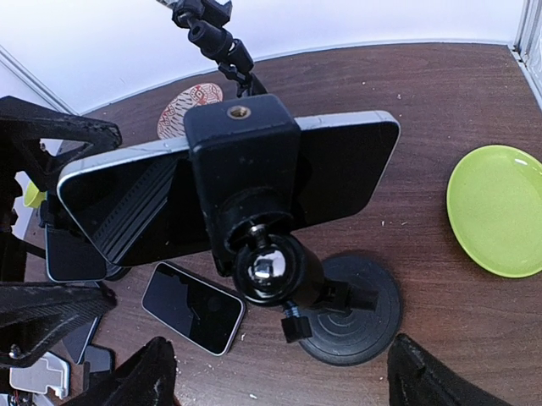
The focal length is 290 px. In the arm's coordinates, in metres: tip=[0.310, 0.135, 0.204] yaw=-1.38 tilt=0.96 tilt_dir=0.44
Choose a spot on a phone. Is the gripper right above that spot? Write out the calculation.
Phone: at (201, 312)
Spot straight below the gripper: (343, 345)
Offset right in the image ≈ -0.160 m
Offset up in the image ≈ 0.040 m
Image right, in the arm's axes = (cos(yaw), sin(yaw)) = (cos(-1.38), sin(-1.38)) = (0.190, -0.982)
Image up, in the arm's axes = (-sin(yaw), cos(yaw)) = (0.982, 0.190)
Move = offset right × image right + offset up × image up = -0.160 × (0.190, -0.982) + 0.040 × (0.982, 0.190) = (0.009, 0.165) m
Target = tip + move = (0.310, 0.135) + (0.009, 0.165) = (0.319, 0.300) m
Length of the move = √(0.009² + 0.165²) = 0.165 m
Lined up (within 0.02 m)? 0.165 ≥ 0.02, so no
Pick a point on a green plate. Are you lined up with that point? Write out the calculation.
Green plate: at (494, 199)
Spot straight below the gripper: (343, 345)
Offset right in the image ≈ 0.185 m
Offset up in the image ≈ 0.122 m
Image right, in the arm's axes = (cos(yaw), sin(yaw)) = (cos(-1.38), sin(-1.38)) = (0.190, -0.982)
Image up, in the arm's axes = (-sin(yaw), cos(yaw)) = (0.982, 0.190)
Move = offset right × image right + offset up × image up = 0.185 × (0.190, -0.982) + 0.122 × (0.982, 0.190) = (0.155, -0.158) m
Target = tip + move = (0.310, 0.135) + (0.155, -0.158) = (0.465, -0.023) m
Length of the move = √(0.155² + (-0.158)²) = 0.221 m
Lined up (within 0.02 m)? 0.221 ≥ 0.02, so no
